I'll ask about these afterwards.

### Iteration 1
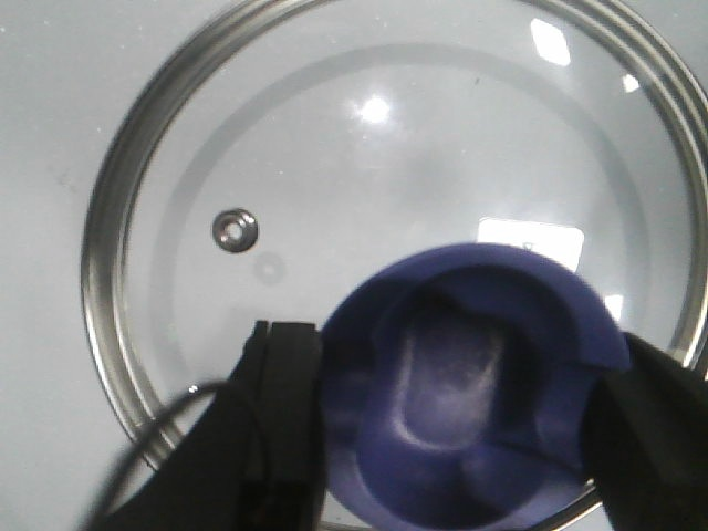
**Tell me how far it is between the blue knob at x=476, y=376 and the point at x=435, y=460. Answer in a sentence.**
Taking depth into account, the blue knob at x=476, y=376 and the point at x=435, y=460 are 18 mm apart.


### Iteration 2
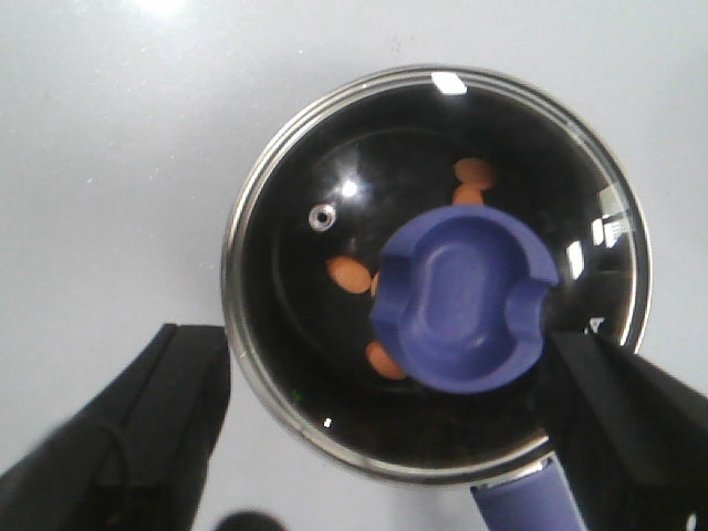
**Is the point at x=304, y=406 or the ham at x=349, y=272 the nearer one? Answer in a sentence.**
Comparing the point at x=304, y=406 and the ham at x=349, y=272, the smaller distance from the camera belongs to the point at x=304, y=406.

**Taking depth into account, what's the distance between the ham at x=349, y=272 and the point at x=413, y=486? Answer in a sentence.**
The estimated distance from the point at x=413, y=486 to the ham at x=349, y=272 is 114 mm.

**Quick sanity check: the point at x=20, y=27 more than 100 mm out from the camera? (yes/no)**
Yes.

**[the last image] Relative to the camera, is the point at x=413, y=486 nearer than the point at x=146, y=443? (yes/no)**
No.

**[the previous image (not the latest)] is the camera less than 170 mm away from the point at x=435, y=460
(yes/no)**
Yes.

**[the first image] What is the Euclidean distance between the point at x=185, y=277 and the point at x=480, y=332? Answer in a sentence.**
The point at x=185, y=277 and the point at x=480, y=332 sit about 110 mm from each other.

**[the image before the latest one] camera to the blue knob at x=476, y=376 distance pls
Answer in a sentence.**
The blue knob at x=476, y=376 appears at a camera distance of 103 mm.

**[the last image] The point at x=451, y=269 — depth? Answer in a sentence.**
Along the camera's viewing axis, the point at x=451, y=269 is 172 mm out.

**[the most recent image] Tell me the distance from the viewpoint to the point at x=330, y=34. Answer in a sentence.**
Relative to the camera, the point at x=330, y=34 sits at a depth of 296 mm.

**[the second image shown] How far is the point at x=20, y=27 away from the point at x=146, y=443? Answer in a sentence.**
The segment joining the point at x=20, y=27 and the point at x=146, y=443 has a length of 306 mm.

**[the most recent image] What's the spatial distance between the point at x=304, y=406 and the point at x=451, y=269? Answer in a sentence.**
Taking depth into account, the point at x=304, y=406 and the point at x=451, y=269 are 94 mm apart.

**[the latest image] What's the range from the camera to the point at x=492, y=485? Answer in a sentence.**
The camera sees the point at x=492, y=485 at a depth of 235 mm.

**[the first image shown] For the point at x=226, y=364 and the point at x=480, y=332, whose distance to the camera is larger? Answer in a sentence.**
Between the point at x=226, y=364 and the point at x=480, y=332, the greater distance from the camera belongs to the point at x=226, y=364.

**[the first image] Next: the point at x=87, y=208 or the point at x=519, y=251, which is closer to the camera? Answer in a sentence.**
Of the point at x=87, y=208 and the point at x=519, y=251, nearest the camera position is the point at x=519, y=251.

